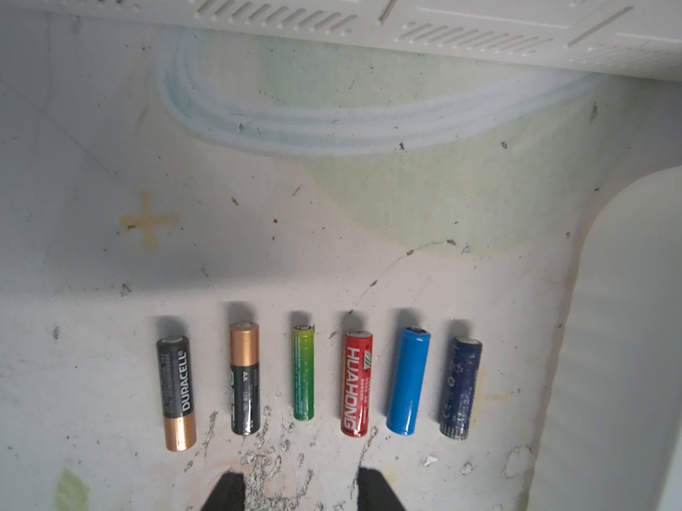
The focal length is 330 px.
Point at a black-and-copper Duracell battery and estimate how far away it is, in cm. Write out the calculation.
Position in the image: (174, 345)
Endpoints: (171, 336), (182, 450)
Size in pixels = √((182 − 171)² + (450 − 336)²) = 115 px
Actual size ≈ 5.1 cm
Depth = focal length × actual size / size in pixels = 330 × 5.1 / 115 = 14.6 cm
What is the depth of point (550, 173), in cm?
16.1
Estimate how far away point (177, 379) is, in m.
0.147
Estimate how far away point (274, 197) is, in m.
0.150
